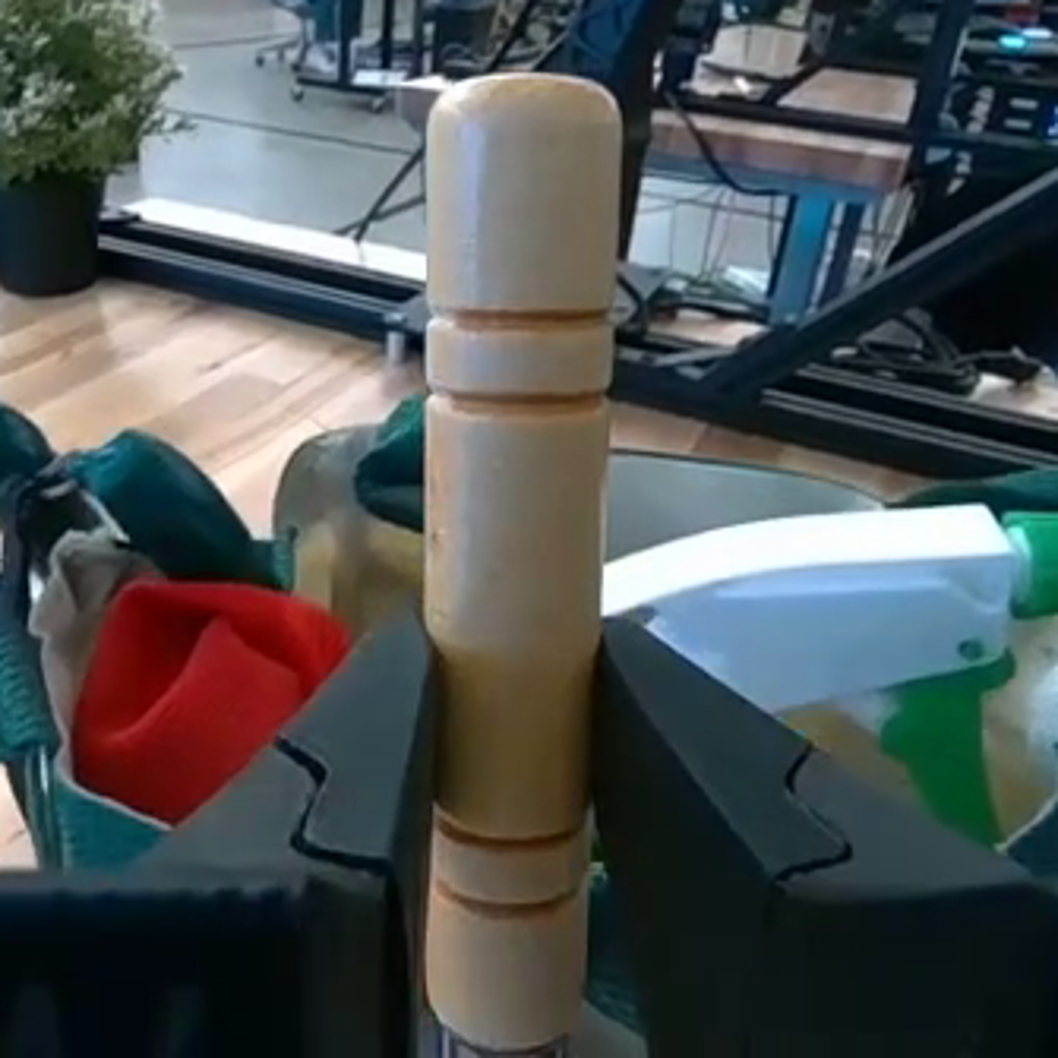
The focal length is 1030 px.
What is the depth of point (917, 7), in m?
2.373
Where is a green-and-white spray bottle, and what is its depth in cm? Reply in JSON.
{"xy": [876, 604], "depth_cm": 15.3}
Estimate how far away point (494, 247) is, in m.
0.090
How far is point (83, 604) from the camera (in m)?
0.166
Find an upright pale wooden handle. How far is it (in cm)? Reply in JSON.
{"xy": [522, 522], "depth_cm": 9.5}
